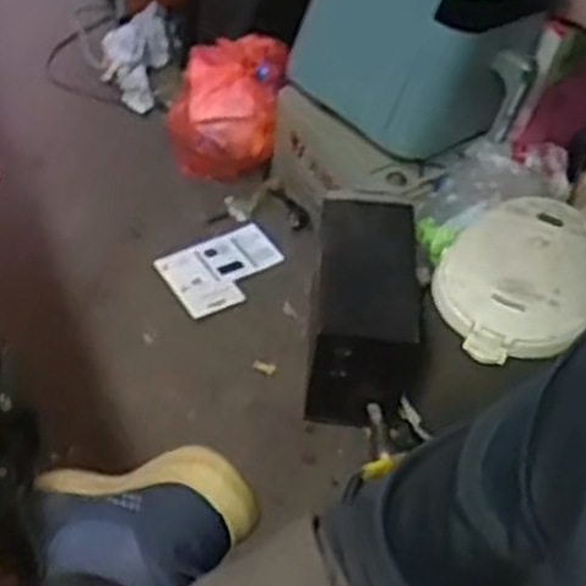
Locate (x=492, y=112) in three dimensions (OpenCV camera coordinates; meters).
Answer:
(0.321, -0.298, 1.570)

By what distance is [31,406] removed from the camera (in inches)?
54.37

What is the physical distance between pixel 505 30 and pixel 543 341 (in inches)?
21.68

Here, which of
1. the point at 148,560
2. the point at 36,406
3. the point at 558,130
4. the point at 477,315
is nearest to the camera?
the point at 148,560

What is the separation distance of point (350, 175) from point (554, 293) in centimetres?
52.4

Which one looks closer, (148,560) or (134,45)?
(148,560)

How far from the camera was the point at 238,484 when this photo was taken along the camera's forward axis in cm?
68.3

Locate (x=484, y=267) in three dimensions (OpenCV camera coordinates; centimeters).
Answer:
(25.6, -3.2, 128.2)

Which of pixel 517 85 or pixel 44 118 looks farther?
pixel 44 118

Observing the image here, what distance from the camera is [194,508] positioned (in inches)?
26.32

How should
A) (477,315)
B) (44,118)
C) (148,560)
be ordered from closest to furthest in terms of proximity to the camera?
(148,560)
(477,315)
(44,118)

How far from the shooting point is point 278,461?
1.397 meters

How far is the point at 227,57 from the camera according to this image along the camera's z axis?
1748 millimetres

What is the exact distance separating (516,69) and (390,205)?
281 millimetres

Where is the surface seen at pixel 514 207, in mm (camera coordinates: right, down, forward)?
(318, -124, 1393)

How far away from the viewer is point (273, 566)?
0.432 metres

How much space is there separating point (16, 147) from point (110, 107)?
235mm

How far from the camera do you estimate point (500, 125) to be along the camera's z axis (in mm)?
1622

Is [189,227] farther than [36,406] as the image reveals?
Yes

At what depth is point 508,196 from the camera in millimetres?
1419

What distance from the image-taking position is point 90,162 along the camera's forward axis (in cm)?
181.1

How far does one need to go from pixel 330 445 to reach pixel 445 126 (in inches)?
22.32

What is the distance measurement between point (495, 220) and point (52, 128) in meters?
0.984
